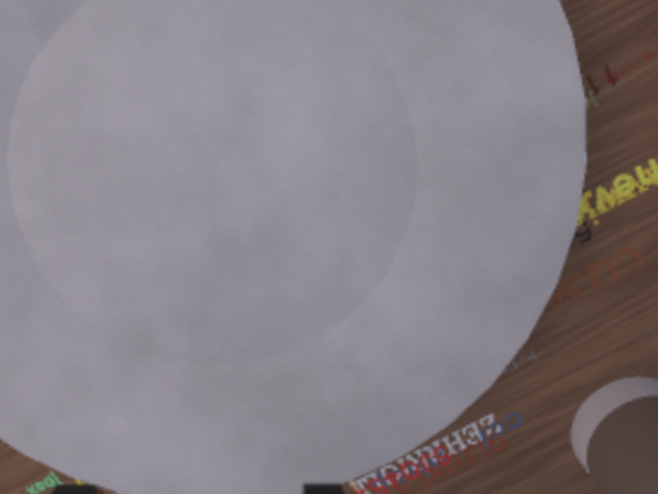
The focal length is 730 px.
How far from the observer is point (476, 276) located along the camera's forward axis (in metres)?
0.274

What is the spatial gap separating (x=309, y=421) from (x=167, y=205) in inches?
3.97

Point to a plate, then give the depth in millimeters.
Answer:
[207,138], 257 millimeters

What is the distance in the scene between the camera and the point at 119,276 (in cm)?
26.9

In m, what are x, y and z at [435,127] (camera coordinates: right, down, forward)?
(0.037, -0.042, 0.262)

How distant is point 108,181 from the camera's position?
0.847ft

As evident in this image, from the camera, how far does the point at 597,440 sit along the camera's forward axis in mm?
292

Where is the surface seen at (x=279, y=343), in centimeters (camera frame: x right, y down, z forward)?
(-2.0, 3.8, 28.4)

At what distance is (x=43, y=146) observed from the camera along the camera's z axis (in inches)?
9.92

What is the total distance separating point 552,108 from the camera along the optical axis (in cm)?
25.3

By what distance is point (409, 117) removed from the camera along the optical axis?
26.2cm

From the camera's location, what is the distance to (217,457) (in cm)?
28.5
